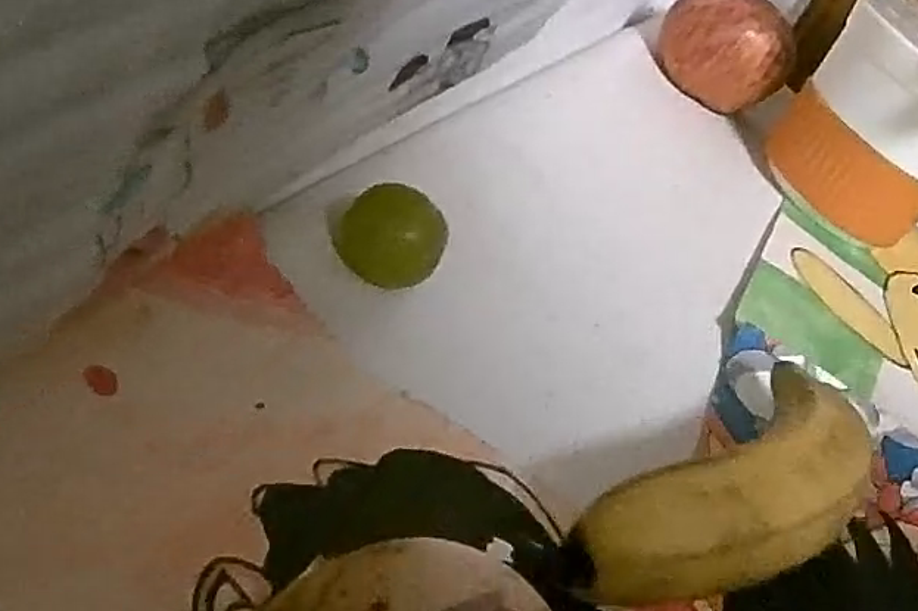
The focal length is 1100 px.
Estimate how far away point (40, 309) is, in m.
0.16
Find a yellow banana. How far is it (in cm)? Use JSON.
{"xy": [722, 518], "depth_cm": 22.5}
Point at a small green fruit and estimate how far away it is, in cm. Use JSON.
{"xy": [391, 234], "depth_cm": 26.9}
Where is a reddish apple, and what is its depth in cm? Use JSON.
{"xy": [725, 43], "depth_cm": 46.5}
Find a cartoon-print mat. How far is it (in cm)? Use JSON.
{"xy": [118, 482], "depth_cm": 19.4}
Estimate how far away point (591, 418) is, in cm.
28.0
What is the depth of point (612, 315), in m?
0.32
